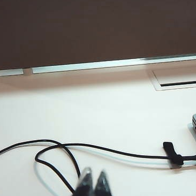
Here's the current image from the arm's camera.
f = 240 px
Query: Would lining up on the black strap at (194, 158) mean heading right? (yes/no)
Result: yes
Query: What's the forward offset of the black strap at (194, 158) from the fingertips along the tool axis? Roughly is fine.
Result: approx. 16 cm
